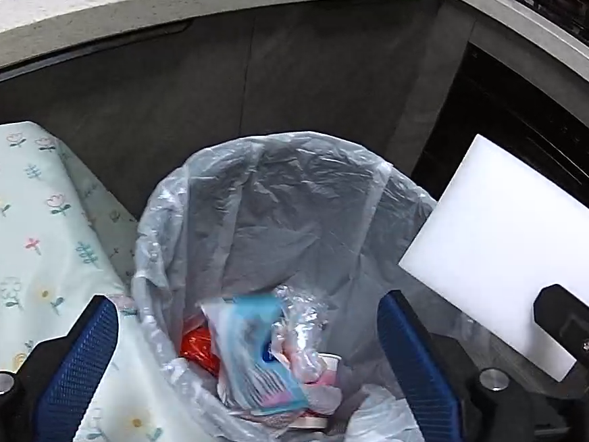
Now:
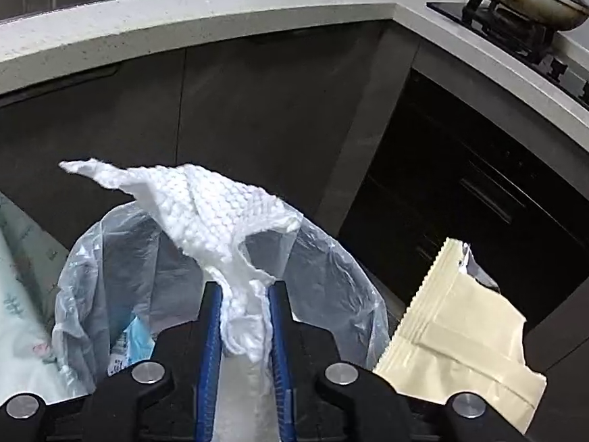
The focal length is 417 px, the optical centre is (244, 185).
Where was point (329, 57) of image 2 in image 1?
[389, 29]
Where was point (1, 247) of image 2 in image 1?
[71, 195]
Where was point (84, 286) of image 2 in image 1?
[167, 233]
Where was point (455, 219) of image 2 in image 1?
hidden
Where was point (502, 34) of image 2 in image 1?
[555, 11]
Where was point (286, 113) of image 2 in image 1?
[347, 84]
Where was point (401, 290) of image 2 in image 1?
hidden
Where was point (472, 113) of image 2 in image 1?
[530, 88]
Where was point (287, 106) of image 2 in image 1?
[349, 76]
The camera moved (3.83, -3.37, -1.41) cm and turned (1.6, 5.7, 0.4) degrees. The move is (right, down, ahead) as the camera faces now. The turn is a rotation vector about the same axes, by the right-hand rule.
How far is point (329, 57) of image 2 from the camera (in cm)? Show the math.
Same point in image 1: (389, 29)
Lens distortion: too large to triangulate
Depth by eye ≈ 78.2 cm
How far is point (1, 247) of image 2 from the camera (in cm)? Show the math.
Same point in image 1: (71, 195)
Lens distortion: too large to triangulate
Depth by eye ≈ 29.2 cm
